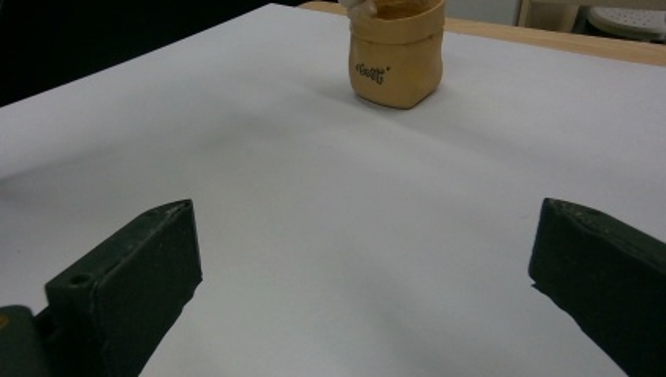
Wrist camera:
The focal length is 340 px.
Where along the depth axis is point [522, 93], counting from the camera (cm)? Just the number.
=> 29.1
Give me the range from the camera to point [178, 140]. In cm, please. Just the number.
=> 32.8
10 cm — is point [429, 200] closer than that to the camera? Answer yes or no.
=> no
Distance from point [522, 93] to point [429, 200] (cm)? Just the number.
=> 15.3
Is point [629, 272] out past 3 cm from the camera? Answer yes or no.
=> yes
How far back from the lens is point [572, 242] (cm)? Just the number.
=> 7.7
